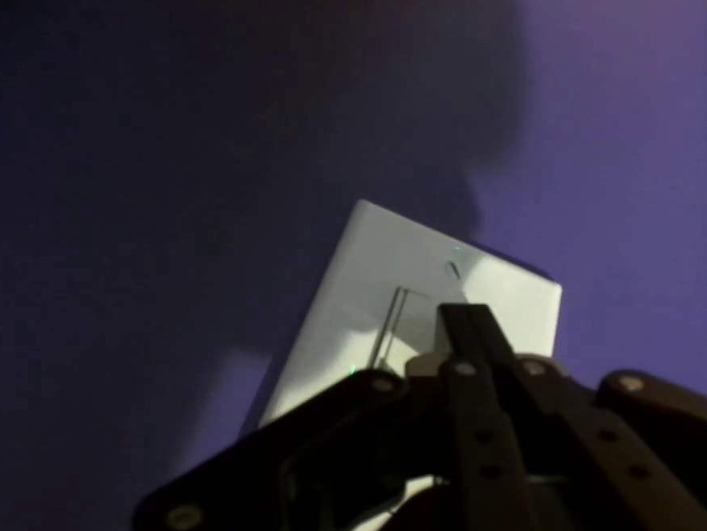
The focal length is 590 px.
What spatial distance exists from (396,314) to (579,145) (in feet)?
0.392

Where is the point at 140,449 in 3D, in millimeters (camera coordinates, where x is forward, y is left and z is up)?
(155, 56, -49)

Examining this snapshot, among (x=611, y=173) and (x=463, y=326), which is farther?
(x=611, y=173)

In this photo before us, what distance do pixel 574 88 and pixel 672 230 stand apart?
0.245 ft

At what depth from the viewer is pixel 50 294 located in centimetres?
16.6

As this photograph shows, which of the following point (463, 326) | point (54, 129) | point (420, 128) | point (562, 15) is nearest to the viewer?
point (463, 326)

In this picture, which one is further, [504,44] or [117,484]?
[504,44]

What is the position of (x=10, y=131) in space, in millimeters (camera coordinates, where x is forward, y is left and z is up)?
(185, 107, 42)

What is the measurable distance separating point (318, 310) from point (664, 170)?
0.170m

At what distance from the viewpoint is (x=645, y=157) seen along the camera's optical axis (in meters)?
0.255

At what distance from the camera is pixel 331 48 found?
0.235m

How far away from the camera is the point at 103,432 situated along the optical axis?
15.4 centimetres

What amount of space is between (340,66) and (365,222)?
71 mm

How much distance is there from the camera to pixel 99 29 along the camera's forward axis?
21.0cm

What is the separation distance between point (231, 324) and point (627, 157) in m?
0.182

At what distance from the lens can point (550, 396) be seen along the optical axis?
4.51 inches

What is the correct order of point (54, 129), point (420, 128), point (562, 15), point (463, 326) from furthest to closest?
1. point (562, 15)
2. point (420, 128)
3. point (54, 129)
4. point (463, 326)

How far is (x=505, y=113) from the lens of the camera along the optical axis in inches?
9.58

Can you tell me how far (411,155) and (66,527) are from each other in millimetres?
160

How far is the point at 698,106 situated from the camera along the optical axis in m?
0.281

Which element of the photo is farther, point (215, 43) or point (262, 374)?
point (215, 43)

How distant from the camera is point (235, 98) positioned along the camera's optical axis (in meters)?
0.212

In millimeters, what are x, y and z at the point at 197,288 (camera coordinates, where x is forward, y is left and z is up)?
(178, 47, -7)
